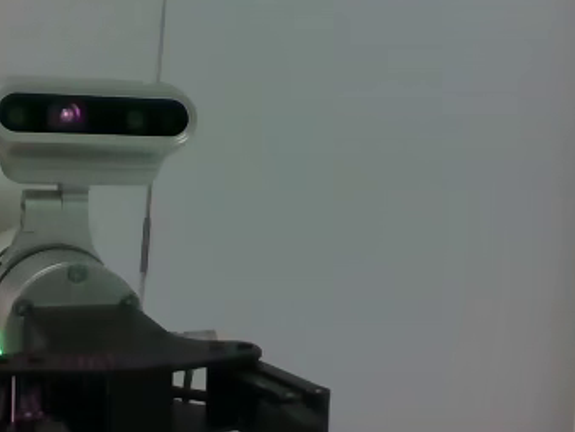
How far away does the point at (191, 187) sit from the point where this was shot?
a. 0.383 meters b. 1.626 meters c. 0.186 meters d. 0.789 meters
d

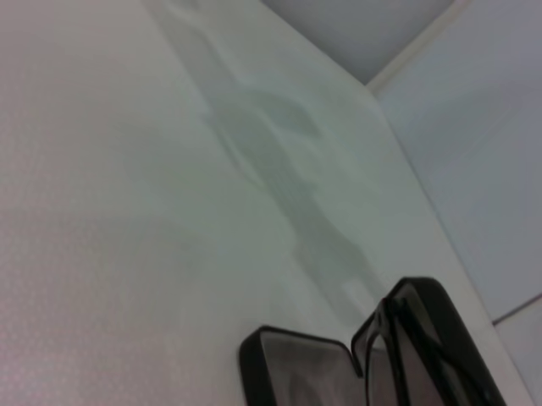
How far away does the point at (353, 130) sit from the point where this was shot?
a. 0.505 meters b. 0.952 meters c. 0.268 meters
a

